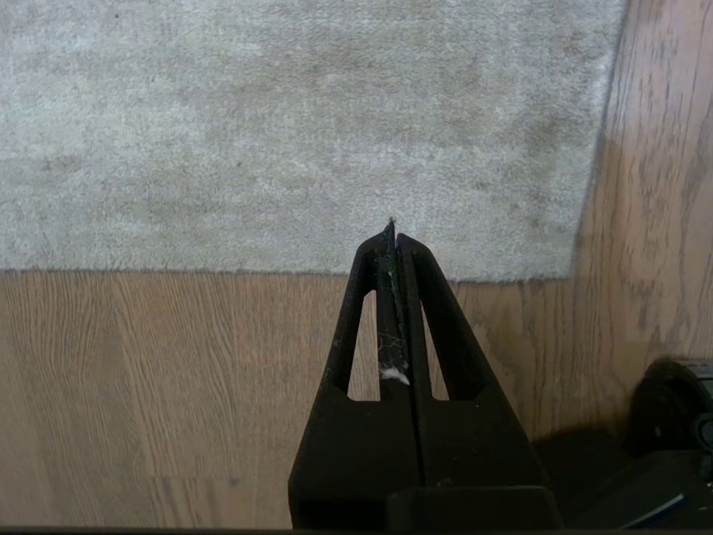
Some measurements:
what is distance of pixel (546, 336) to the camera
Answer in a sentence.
Pixel (546, 336) is at a depth of 54.3 cm.
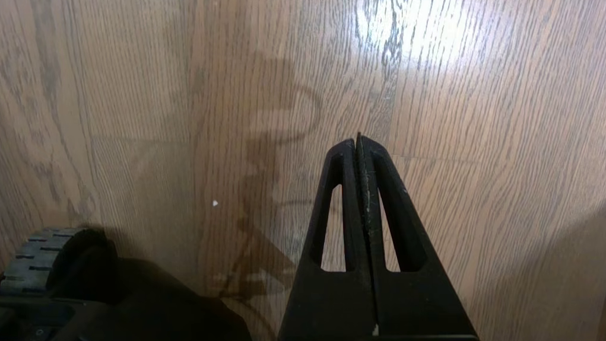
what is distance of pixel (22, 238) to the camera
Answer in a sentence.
Pixel (22, 238) is at a depth of 56.4 cm.
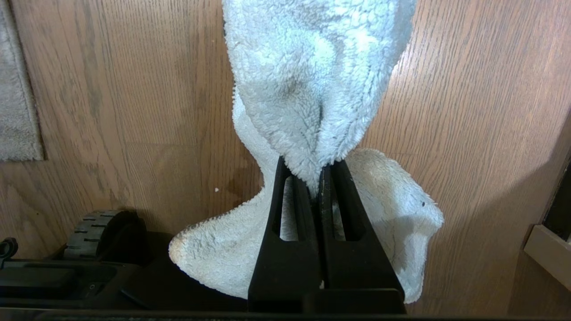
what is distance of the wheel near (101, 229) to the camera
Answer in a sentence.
The wheel near (101, 229) is at a depth of 44.9 cm.
